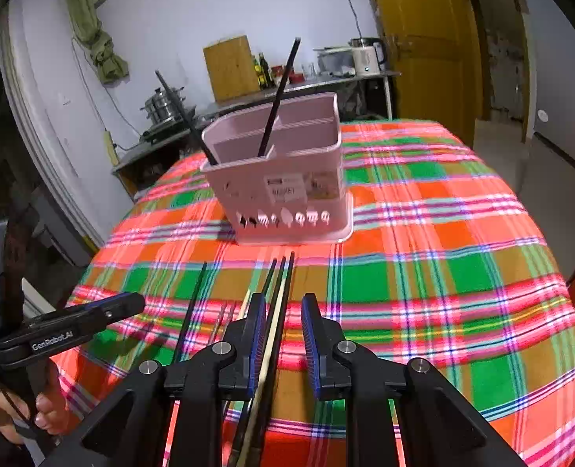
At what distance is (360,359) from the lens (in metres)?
0.07

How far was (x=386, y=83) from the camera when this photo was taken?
1.15 m

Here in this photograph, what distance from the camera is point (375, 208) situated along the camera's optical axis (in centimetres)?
28.5

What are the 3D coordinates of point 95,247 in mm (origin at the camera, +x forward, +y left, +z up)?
(1156, 1196, -79)

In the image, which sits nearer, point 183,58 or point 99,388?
point 99,388

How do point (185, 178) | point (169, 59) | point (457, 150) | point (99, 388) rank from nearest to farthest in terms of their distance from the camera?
point (99, 388), point (457, 150), point (185, 178), point (169, 59)

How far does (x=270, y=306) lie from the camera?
223 millimetres

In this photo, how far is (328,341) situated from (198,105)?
1.83 meters

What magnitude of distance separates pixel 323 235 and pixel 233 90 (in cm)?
156.5

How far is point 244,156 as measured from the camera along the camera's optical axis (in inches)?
10.30

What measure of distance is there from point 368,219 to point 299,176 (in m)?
0.11

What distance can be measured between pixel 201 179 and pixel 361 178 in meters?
0.32

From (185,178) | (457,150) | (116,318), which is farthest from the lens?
(185,178)

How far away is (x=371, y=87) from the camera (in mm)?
1400

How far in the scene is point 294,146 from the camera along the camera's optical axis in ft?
0.80

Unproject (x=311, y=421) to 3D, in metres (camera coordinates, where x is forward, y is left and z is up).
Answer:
(0.136, -0.018, -0.135)

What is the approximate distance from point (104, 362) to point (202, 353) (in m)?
0.26

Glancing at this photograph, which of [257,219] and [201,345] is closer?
[201,345]

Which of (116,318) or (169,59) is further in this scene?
(169,59)

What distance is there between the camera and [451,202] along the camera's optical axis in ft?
0.83

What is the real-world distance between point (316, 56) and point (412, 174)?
155.7cm

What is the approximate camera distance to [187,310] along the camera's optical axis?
0.24 metres

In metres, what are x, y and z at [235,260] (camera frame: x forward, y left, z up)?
(0.281, 0.061, -0.032)
